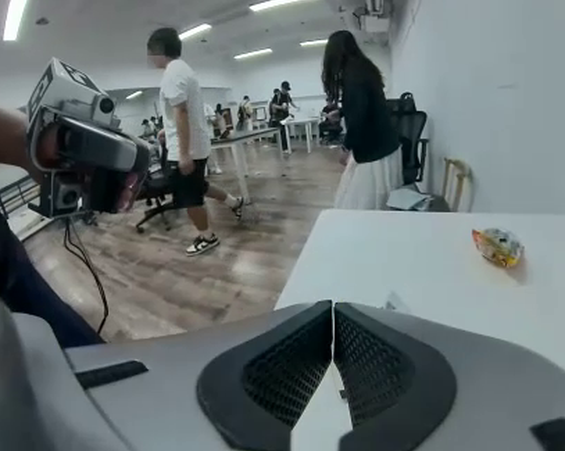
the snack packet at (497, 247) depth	0.18 m
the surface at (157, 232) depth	2.24 m
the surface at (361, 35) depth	3.59 m
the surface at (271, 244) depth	1.69 m
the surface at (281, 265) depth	1.46 m
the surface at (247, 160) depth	4.52 m
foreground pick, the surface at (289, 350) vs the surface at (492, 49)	the surface at (289, 350)
